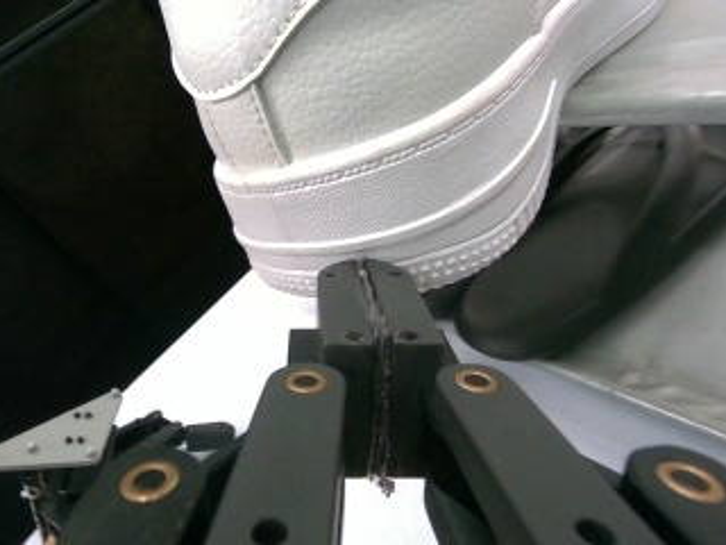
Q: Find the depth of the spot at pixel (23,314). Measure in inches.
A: approx. 41.6 in
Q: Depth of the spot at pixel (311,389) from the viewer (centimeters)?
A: approx. 6.9 cm
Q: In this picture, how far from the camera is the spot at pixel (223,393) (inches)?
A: approx. 17.9 in
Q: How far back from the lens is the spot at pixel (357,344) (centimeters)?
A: approx. 8.0 cm
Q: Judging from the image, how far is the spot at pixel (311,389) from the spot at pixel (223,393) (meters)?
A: approx. 0.418 m
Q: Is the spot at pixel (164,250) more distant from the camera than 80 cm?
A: yes
